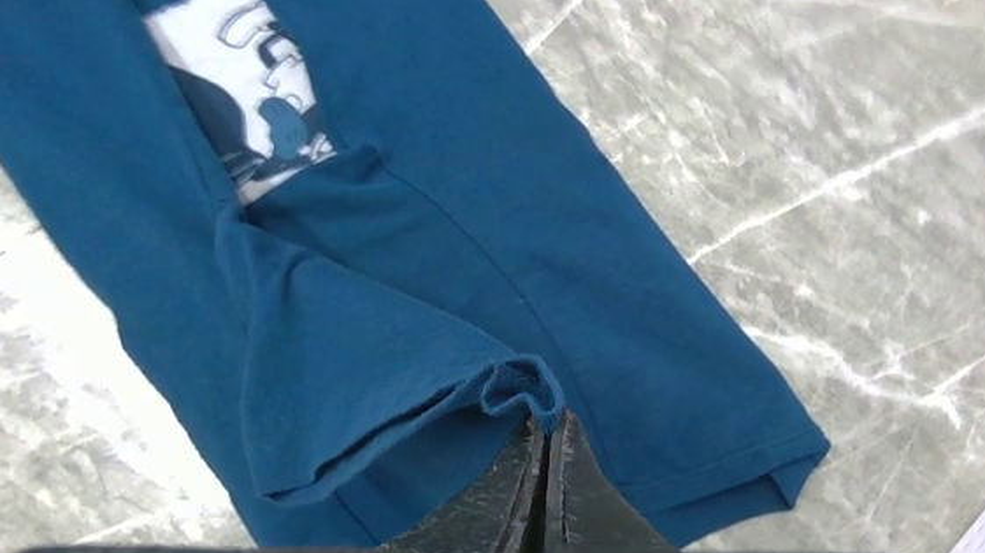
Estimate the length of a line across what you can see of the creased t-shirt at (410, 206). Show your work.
Physical span ≈ 22.4 cm
Edge pixels: (168, 397), (552, 95)
Apparent span = √((552 − 168)² + (397 − 95)²) = 489 px
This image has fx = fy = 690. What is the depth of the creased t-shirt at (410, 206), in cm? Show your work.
Distance = focal length × physical span ÷ apparent span = 690 × 22.4 ÷ 489 = 31.6 cm
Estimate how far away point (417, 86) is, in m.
0.326
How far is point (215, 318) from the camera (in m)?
0.302
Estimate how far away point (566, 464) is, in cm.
11.1
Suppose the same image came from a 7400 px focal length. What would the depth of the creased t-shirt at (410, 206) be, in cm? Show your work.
Distance = focal length × physical span ÷ apparent span = 7400 × 22.4 ÷ 489 = 339.0 cm
